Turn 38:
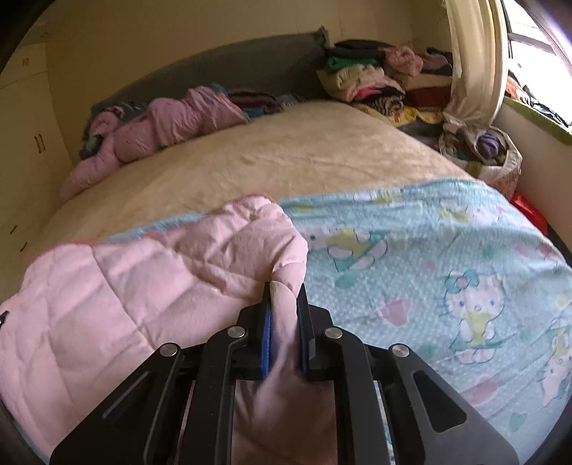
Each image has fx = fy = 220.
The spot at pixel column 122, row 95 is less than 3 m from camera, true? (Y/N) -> Y.
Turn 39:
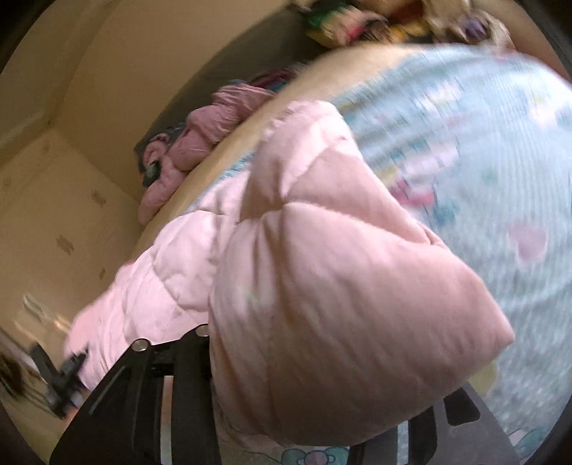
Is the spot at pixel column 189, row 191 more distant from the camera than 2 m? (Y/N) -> N.
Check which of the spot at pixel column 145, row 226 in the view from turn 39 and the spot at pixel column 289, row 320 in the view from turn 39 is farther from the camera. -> The spot at pixel column 145, row 226 in the view from turn 39.
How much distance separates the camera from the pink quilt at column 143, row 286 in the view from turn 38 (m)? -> 0.142 m.
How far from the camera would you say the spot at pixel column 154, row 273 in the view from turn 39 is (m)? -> 0.164 m.
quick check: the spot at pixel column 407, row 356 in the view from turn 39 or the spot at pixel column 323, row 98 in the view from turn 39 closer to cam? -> The spot at pixel column 407, row 356 in the view from turn 39.
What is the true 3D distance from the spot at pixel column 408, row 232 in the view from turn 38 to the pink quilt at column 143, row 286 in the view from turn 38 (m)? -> 0.279 m.
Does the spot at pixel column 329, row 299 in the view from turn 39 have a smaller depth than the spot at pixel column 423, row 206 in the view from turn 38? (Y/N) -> Y.
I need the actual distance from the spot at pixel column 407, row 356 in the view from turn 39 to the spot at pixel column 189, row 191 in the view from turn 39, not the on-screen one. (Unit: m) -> 1.006 m.
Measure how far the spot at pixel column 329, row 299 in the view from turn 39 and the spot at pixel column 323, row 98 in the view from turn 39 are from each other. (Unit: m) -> 0.604 m.
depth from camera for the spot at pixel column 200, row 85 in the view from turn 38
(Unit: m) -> 1.303 m.
